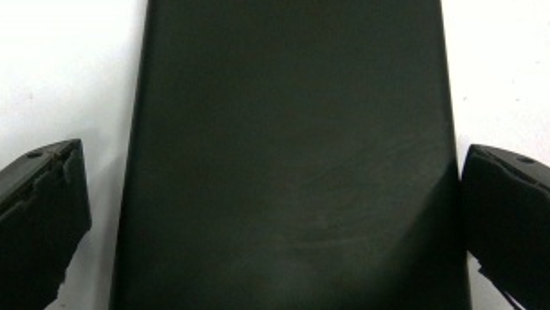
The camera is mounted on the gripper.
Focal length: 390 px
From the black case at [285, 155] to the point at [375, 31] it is 0.041 m.
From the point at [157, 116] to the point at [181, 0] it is 0.032 m.
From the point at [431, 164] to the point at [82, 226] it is 0.077 m.
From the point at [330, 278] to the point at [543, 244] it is 0.037 m.
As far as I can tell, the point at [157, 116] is 0.091 m from the camera.
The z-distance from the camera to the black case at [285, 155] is 0.093 m.
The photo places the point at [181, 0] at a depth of 0.099 m.
